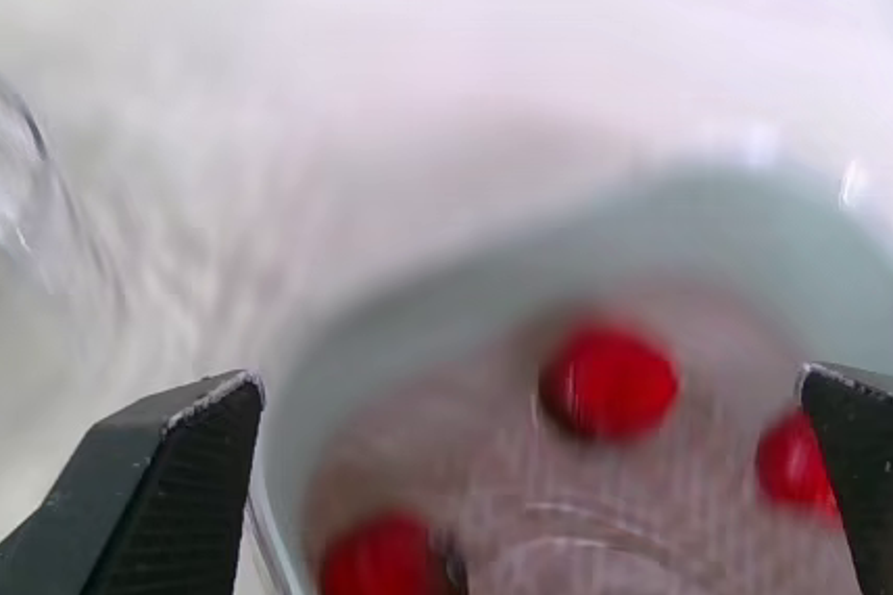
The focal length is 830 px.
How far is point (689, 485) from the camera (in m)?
0.213
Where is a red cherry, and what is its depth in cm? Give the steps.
Location: (610, 385)
Edge pixels: (557, 349), (659, 421)
Size in the image = sqrt((659 - 557)^2 + (421 - 349)^2) = 125 px
Actual size: about 3.1 cm
Depth = focal length * actual size / size in the image = 830 * 3.1 / 125 = 20.6 cm
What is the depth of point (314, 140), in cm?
27.7
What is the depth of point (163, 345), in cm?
24.1
